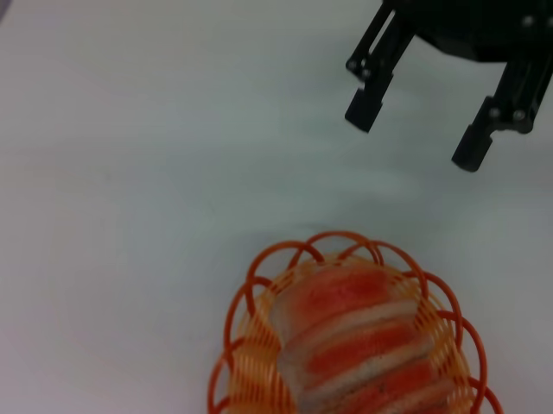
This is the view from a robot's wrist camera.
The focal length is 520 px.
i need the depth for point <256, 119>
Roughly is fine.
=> 388mm.
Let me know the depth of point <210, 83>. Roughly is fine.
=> 412mm.
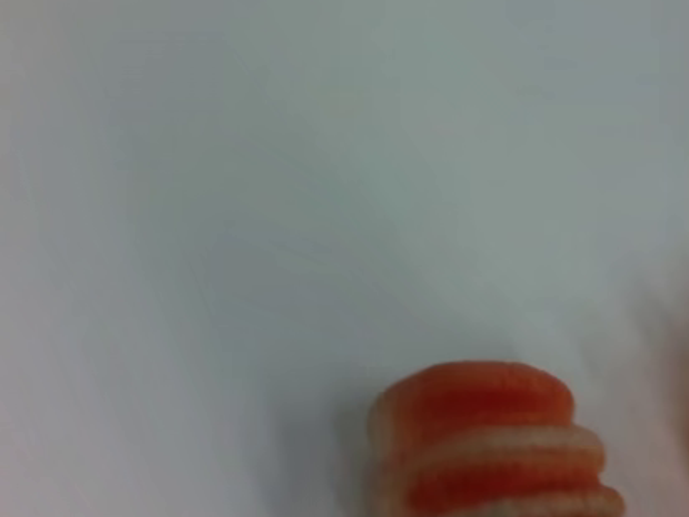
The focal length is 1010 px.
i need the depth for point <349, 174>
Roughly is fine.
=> 320mm.
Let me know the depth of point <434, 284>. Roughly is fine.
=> 312mm.
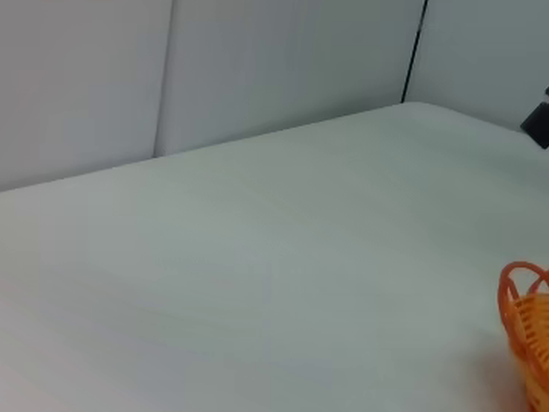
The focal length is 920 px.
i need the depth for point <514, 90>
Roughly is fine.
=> 867mm.
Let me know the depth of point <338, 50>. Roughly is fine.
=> 779mm.
